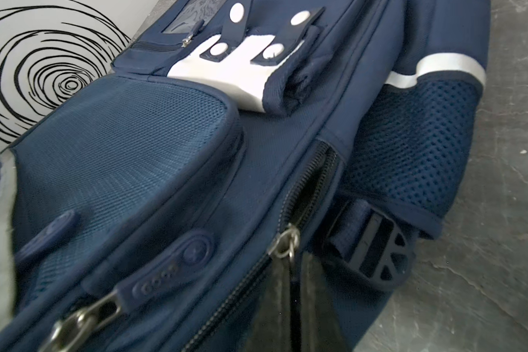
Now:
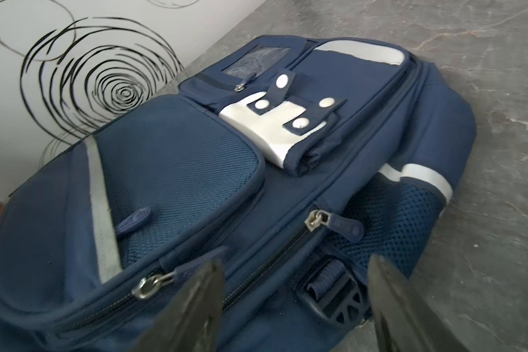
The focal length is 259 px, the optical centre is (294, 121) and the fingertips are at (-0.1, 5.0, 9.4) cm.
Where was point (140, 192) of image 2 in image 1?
[69, 193]
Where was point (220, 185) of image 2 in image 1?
[176, 152]
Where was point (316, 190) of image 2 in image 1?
[315, 122]
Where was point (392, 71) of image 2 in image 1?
out of view
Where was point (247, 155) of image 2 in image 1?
[210, 107]
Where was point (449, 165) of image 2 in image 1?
[477, 45]
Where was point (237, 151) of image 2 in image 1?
[196, 106]
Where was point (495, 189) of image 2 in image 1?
out of view
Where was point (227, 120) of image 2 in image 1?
[180, 78]
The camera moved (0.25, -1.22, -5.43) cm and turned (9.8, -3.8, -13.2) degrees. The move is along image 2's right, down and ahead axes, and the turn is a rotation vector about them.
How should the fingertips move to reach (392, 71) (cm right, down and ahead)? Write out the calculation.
Same point in image 1: out of view, so can't triangulate
Depth ≈ 24.4 cm
Right of the camera ≈ 9.3 cm
Down from the camera ≈ -4.4 cm
From the fingertips = (right, down, depth) - fingertips = (9.3, -4.4, 24.4) - (-0.1, 5.0, 9.4) = (9.4, -9.4, 15.0) cm
Is that point where the fingertips would close? no
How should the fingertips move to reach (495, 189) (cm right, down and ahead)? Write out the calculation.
Same point in image 1: out of view, so can't triangulate
Depth ≈ 21.4 cm
Right of the camera ≈ 16.8 cm
Down from the camera ≈ 5.3 cm
From the fingertips = (right, down, depth) - fingertips = (16.8, 5.3, 21.4) - (-0.1, 5.0, 9.4) = (16.9, 0.3, 12.0) cm
Is that point where the fingertips would close? no
